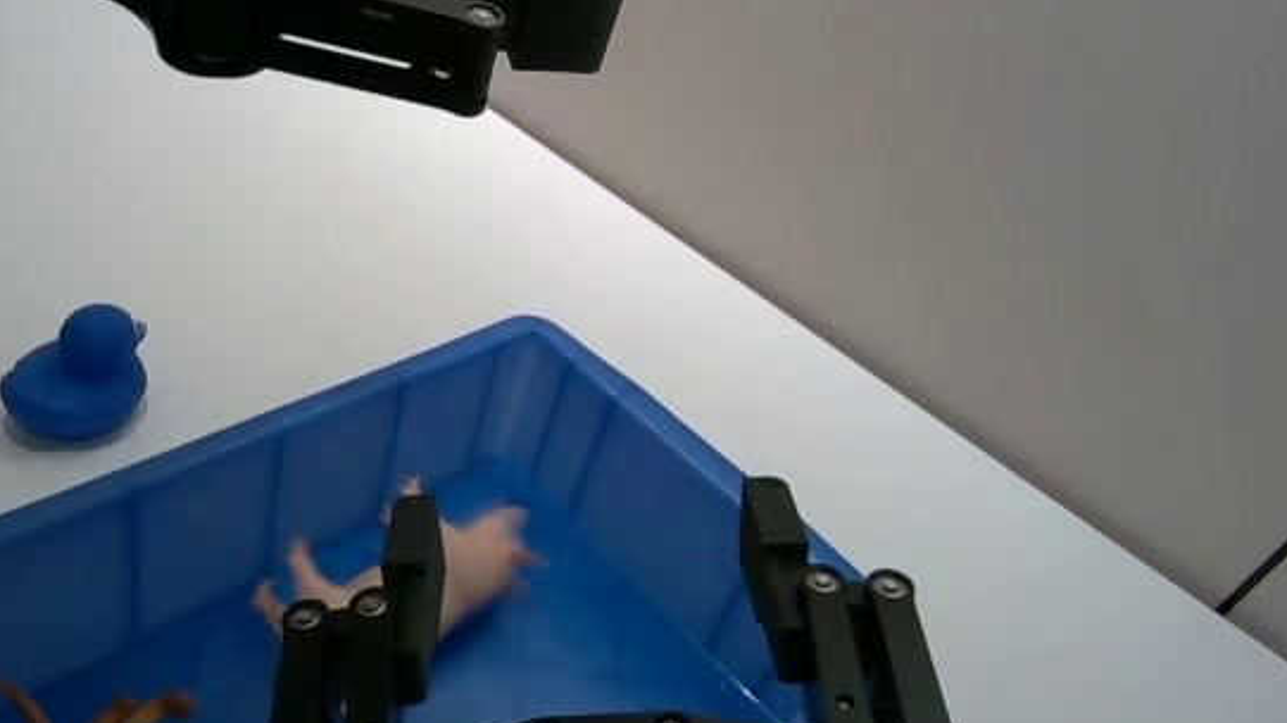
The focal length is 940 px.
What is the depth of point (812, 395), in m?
0.495
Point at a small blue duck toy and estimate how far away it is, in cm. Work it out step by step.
Pixel: (77, 376)
Opposite edges: (50, 344), (122, 426)
Apparent span = √((122 - 50)² + (426 - 344)²) = 109 px
Physical span ≈ 4.1 cm
Depth = focal length × physical span / apparent span = 940 × 4.1 / 109 = 35.4 cm
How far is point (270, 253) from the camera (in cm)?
48.6
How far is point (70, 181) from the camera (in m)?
0.491
